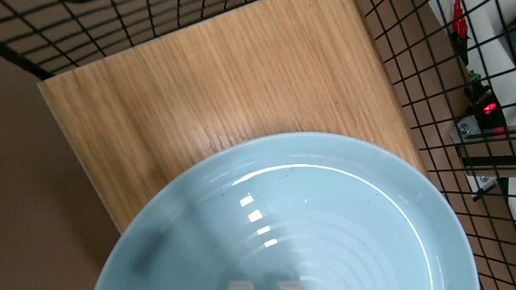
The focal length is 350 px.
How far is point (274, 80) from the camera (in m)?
0.172
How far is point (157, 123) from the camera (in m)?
0.159
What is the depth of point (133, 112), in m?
0.156
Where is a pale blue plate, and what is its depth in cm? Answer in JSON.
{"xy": [356, 236], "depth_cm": 18.4}
